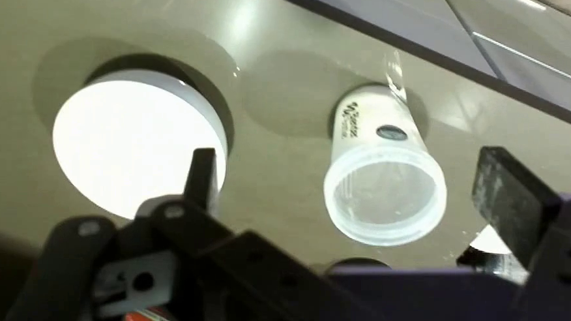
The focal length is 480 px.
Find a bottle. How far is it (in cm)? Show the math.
Location: (380, 134)
Opposite edges: (324, 197), (424, 144)
Span in pixels = √((424 − 324)² + (197 − 144)²) = 113 px
Actual span ≈ 8.6 cm
Distance from the camera = focal length × actual span / span in pixels = 480 × 8.6 / 113 = 36.5 cm
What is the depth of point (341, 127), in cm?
42.8
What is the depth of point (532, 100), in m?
0.47
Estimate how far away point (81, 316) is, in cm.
8.3
